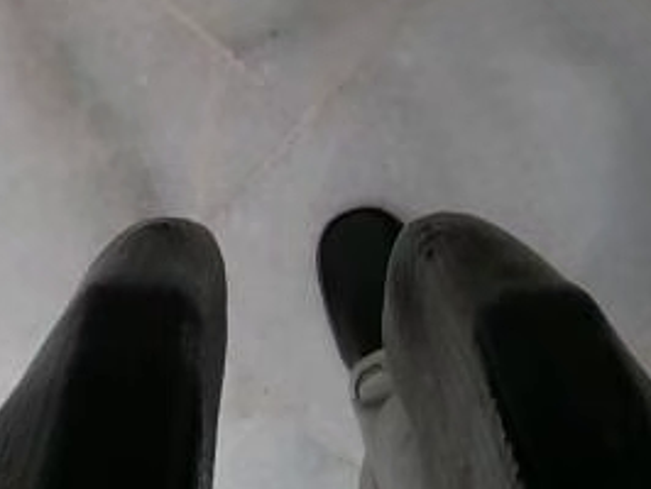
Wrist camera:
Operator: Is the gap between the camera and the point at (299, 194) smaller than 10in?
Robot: Nope.
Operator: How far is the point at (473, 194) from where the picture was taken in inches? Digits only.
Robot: 26.5
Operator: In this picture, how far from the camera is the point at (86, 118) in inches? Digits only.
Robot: 26.6
